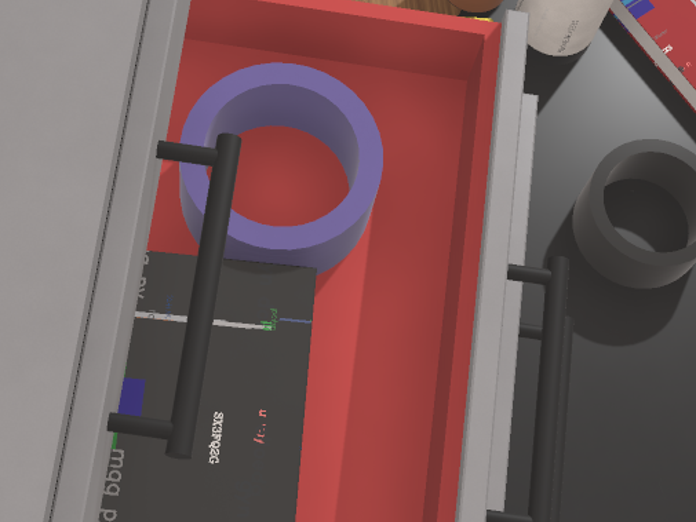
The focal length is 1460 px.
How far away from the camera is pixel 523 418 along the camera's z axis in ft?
3.31

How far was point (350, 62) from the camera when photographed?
0.78 m

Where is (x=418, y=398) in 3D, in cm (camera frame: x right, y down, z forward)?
(3.5, 6.8, 72.3)

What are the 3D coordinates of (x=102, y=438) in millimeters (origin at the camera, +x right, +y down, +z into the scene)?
(-97, 70, 573)

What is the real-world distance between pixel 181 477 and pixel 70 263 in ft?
0.47

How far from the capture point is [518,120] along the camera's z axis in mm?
712

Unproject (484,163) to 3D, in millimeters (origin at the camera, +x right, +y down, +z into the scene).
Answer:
(66, -48, 715)

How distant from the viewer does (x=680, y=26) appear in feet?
3.62

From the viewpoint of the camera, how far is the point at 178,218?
744mm

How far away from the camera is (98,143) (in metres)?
0.57

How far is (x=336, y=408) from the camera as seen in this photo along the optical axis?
71.8 centimetres

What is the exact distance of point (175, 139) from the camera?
758 millimetres

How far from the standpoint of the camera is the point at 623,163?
104.3cm
